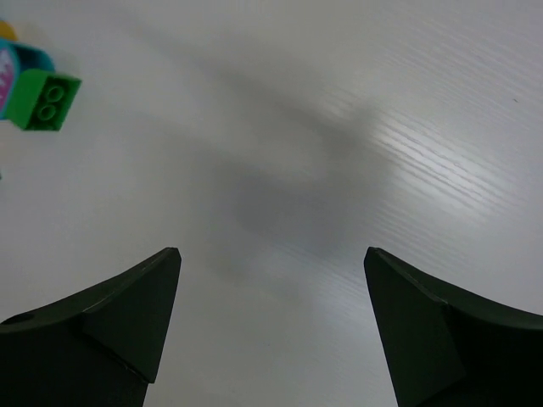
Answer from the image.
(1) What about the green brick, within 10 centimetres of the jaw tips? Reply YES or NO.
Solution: NO.
